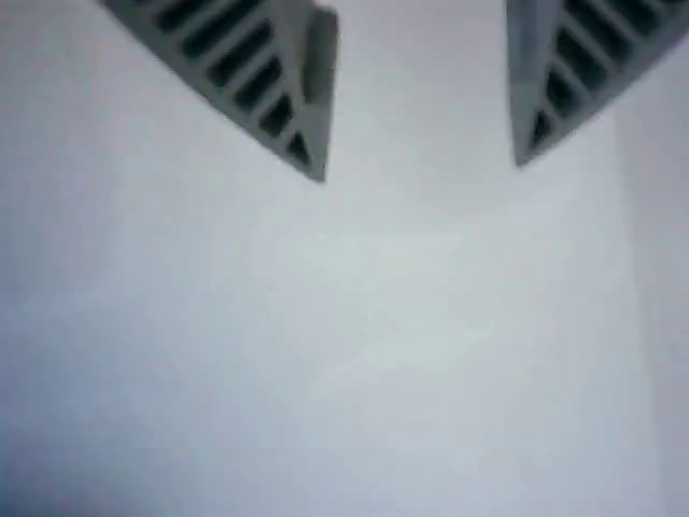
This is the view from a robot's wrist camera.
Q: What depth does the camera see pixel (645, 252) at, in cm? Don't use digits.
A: seventeen centimetres
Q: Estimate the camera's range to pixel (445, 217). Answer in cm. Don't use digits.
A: eighteen centimetres
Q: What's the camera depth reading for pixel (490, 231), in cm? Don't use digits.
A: eighteen centimetres
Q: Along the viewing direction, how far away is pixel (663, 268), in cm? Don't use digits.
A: sixteen centimetres
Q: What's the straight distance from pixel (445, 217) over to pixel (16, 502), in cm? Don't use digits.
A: nineteen centimetres
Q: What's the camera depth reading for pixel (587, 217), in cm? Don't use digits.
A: eighteen centimetres
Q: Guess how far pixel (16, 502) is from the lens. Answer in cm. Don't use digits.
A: seventeen centimetres
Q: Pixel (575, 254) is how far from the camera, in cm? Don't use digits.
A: seventeen centimetres
